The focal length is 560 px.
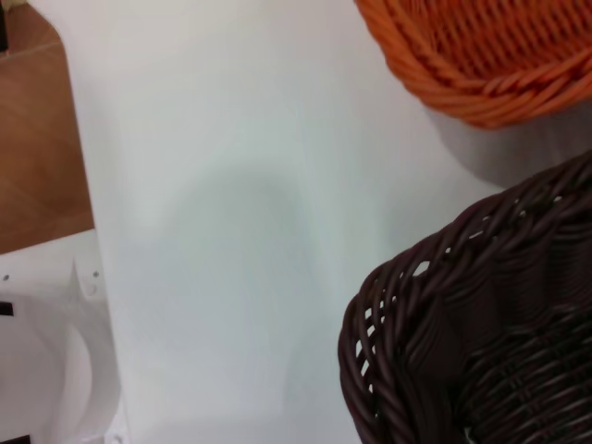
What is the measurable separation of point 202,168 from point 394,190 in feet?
0.329

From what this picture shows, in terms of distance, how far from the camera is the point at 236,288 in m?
0.284

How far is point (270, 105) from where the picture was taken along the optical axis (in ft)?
0.952

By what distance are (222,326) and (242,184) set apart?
0.239 feet

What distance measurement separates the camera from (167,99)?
0.989 feet

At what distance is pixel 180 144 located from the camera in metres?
0.297

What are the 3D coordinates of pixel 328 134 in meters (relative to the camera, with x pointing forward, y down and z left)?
(0.282, -0.045, -0.013)

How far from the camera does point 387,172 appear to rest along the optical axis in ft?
0.900

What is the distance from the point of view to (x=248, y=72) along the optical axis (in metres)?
0.295

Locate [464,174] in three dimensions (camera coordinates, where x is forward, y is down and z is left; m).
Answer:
(0.268, -0.023, -0.077)

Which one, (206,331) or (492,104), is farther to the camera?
(206,331)

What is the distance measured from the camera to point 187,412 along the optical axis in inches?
11.06

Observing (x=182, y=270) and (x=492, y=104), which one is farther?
(x=182, y=270)

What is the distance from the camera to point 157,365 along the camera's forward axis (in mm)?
288

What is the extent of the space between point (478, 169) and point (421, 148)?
0.029 metres

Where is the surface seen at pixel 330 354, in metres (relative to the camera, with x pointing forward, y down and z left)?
(0.272, 0.064, -0.014)

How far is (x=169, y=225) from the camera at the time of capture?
294 millimetres

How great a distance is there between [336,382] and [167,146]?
14.9 cm

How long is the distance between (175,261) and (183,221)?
21mm

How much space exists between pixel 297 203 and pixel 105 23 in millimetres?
151
